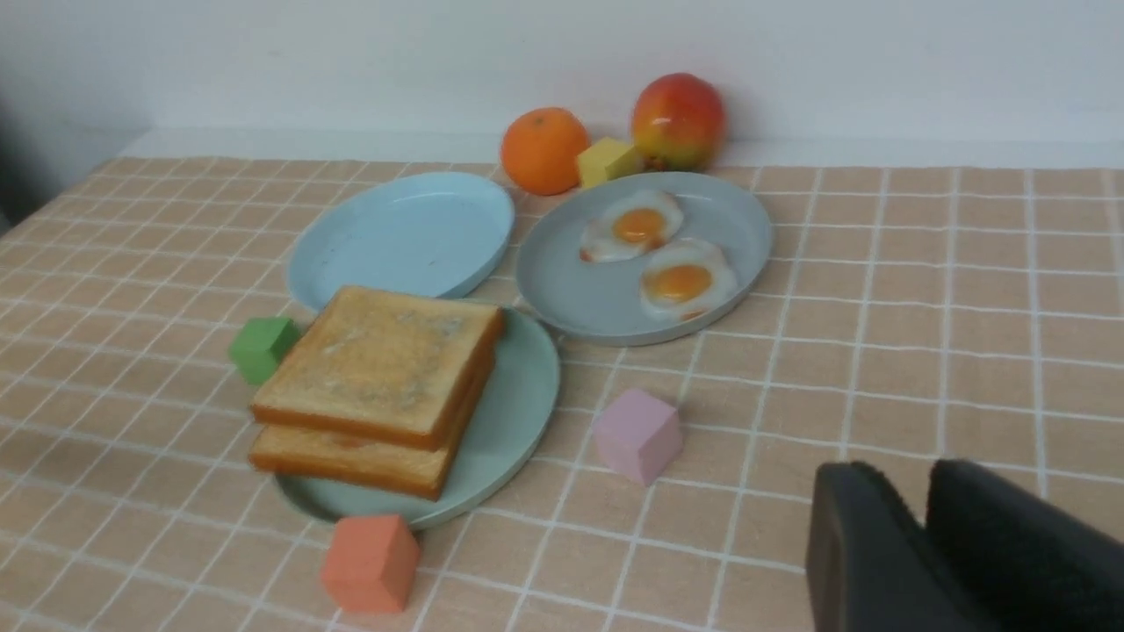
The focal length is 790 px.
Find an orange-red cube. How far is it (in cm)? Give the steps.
Position in the image: (369, 569)
Edge pixels: (324, 564), (417, 564)
Apparent size = 417 − 324 = 93 px
True size ≈ 4.8 cm
Depth = focal length × true size ÷ apparent size = 790 × 4.8 ÷ 93 = 40.8 cm
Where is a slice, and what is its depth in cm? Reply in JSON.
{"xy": [369, 380], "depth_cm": 47.5}
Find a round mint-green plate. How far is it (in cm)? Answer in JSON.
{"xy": [521, 391], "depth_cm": 51.5}
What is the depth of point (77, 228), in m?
0.816
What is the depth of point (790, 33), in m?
0.610
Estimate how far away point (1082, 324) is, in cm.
46.5
